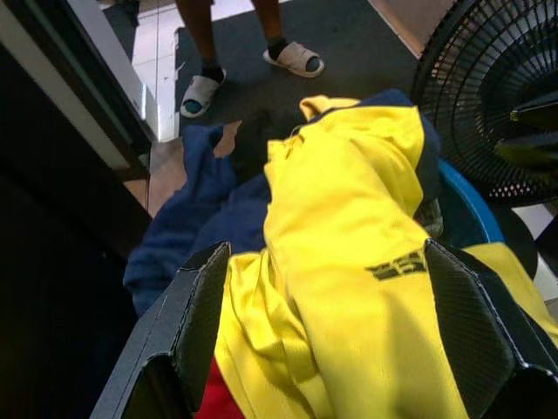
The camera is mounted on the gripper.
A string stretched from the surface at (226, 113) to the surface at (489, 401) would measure 44 inches.
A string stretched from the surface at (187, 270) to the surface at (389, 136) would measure 11 inches.
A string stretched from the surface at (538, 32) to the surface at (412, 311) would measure 15 inches.
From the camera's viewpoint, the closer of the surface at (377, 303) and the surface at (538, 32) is the surface at (377, 303).
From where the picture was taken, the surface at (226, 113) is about 44 inches away.
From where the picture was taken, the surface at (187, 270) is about 4 inches away.
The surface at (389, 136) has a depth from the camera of 12 inches.
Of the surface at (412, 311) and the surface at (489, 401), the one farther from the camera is the surface at (412, 311).
